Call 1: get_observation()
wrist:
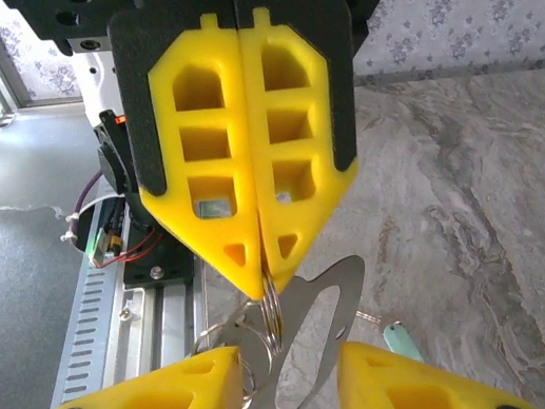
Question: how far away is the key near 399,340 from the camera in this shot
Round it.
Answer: It's about 14 inches away.

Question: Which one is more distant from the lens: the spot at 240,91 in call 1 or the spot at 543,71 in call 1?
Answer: I think the spot at 543,71 in call 1.

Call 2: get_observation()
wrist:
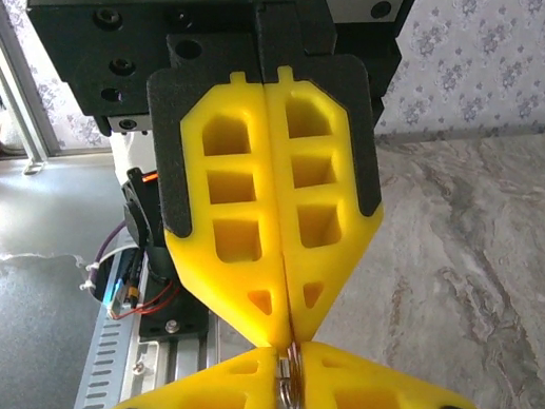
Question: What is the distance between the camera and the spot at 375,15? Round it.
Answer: About 5 inches.

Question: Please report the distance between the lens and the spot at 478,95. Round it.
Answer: Somewhere near 30 inches.

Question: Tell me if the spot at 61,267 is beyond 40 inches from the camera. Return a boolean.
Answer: False

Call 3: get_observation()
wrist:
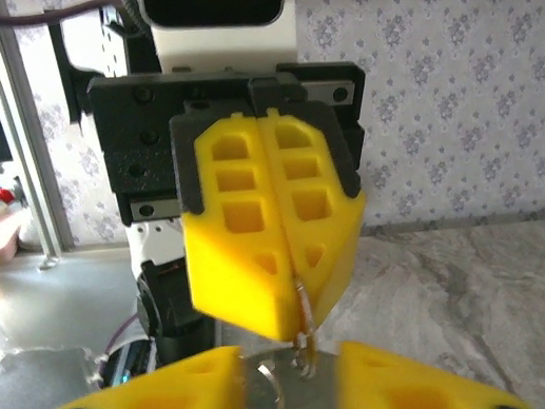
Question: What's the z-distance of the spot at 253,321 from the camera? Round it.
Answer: 4 inches, roughly.

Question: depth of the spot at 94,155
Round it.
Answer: 28 inches or so.

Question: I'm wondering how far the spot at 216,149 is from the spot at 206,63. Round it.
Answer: I get 2 inches.

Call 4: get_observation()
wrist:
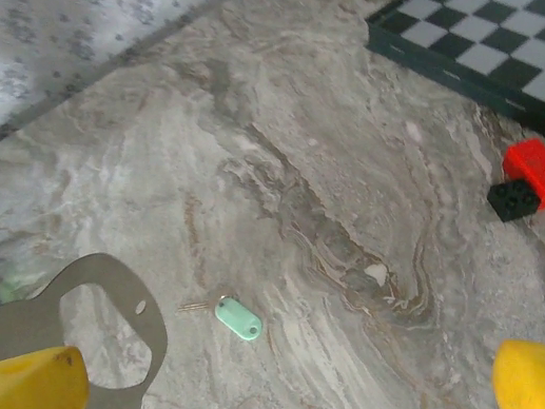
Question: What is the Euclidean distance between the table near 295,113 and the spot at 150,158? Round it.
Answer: 7 inches or so.

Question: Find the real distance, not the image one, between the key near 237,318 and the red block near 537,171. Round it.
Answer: It comes to 12 inches.

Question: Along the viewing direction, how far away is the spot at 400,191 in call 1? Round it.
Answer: Estimated at 20 inches.

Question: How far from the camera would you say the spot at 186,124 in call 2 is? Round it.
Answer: The depth is 4 inches.

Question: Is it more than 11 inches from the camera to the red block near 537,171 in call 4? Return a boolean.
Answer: True

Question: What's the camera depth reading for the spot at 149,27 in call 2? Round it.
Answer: It's about 4 inches away.

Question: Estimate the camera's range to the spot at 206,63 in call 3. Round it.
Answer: Roughly 6 inches.

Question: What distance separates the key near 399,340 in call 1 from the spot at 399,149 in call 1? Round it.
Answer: ~11 inches

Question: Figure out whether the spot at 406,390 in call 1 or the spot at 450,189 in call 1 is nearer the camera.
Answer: Pretty sure it's the spot at 406,390 in call 1.

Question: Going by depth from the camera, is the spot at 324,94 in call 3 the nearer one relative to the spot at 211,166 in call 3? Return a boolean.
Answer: False

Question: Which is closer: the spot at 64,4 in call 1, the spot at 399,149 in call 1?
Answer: The spot at 64,4 in call 1 is the nearer one.

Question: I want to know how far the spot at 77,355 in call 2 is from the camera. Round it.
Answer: It's about 16 inches away.

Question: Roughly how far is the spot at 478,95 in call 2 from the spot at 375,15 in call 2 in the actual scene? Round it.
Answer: 29 inches

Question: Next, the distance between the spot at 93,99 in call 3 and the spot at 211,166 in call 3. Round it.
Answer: It's about 2 inches.

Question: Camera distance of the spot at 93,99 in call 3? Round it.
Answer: The depth is 5 inches.

